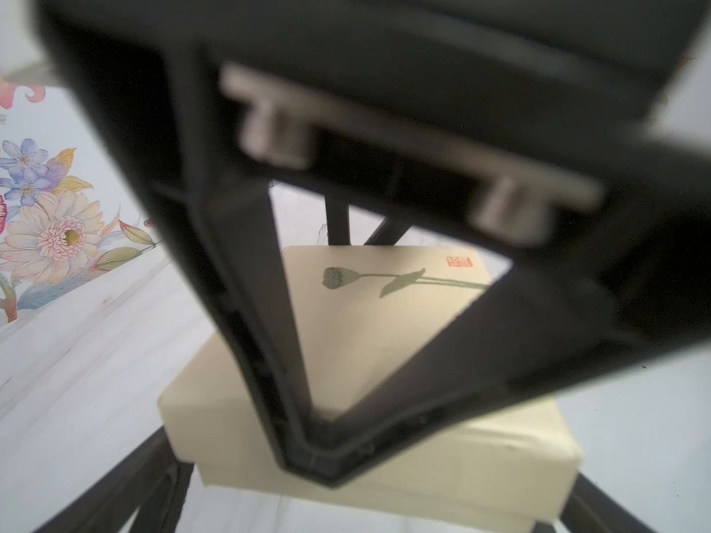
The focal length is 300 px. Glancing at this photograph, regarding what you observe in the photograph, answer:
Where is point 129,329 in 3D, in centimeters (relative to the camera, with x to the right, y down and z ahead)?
(-28.4, 7.4, 36.6)

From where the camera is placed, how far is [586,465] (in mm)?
222

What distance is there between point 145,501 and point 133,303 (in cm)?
42.1

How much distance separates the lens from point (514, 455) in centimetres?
6.0

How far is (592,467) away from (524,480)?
22.6cm

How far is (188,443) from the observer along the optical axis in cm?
7.5

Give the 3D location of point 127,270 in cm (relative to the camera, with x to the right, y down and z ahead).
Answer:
(-36.8, 0.5, 46.6)

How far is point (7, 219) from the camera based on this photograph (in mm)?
378

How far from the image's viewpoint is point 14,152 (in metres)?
0.363

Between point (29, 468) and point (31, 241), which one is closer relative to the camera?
point (29, 468)

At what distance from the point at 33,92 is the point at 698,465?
0.739 metres

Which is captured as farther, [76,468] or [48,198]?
[48,198]

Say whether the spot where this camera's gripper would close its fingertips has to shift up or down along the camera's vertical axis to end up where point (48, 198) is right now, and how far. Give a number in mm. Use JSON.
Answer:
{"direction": "up", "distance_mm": 138}

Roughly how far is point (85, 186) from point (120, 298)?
0.555 ft

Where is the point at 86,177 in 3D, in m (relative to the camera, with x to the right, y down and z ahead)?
(-0.399, -0.124, 0.425)

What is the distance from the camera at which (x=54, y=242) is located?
1.382 ft

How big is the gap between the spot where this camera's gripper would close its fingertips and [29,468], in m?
0.341

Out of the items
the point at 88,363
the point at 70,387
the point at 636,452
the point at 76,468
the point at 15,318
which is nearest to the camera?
the point at 636,452

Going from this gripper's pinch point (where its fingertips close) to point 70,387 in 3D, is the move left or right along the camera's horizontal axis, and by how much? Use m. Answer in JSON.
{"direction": "left", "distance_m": 0.302}

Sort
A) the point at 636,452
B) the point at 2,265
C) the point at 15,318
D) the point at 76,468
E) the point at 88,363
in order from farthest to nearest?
the point at 15,318
the point at 2,265
the point at 88,363
the point at 76,468
the point at 636,452

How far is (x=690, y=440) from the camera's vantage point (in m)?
0.228

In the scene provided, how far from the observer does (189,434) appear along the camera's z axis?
2.88 inches

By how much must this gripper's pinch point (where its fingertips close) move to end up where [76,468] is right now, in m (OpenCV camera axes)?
(-0.233, 0.113, 0.151)

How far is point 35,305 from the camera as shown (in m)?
0.429

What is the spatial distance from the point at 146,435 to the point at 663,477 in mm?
399

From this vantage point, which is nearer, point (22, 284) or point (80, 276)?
point (22, 284)

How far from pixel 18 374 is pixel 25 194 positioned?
0.222 meters
